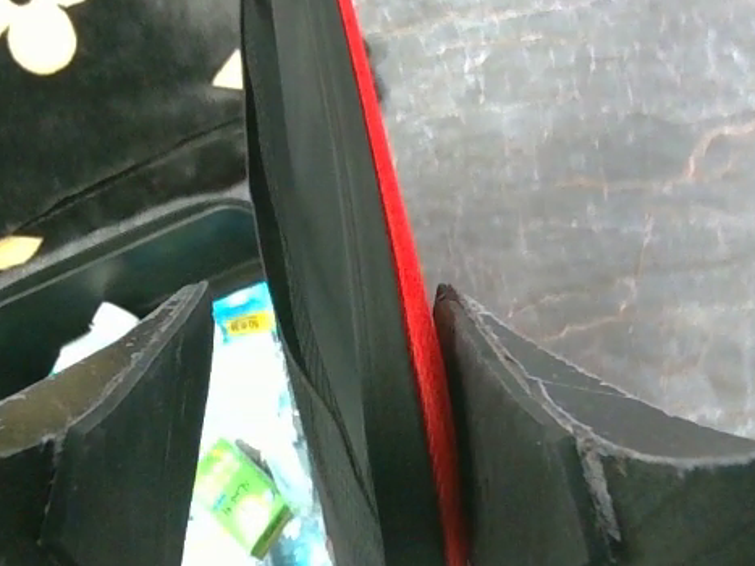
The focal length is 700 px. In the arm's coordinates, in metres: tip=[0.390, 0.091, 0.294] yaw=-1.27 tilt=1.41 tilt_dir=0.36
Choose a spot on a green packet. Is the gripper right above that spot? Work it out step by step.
Green packet: pixel (240, 498)
Where the gripper would land: (490, 489)
Offset right in the image ≈ -0.125 m
Offset up in the image ≈ -0.006 m
Image right, in the arm's axes = (cos(yaw), sin(yaw)) = (cos(-1.27), sin(-1.27)) = (0.296, -0.955)
Image up, in the arm's axes = (-sin(yaw), cos(yaw)) = (0.955, 0.296)
Move = offset right × image right + offset up × image up = -0.125 × (0.296, -0.955) + (-0.006) × (0.955, 0.296) = (-0.043, 0.118) m
Target = tip + move = (0.390, 0.091) + (-0.043, 0.118) = (0.347, 0.209) m
Distance to move = √((-0.043)² + 0.118²) = 0.126 m
Lined up (within 0.02 m)? 0.126 ≥ 0.02, so no
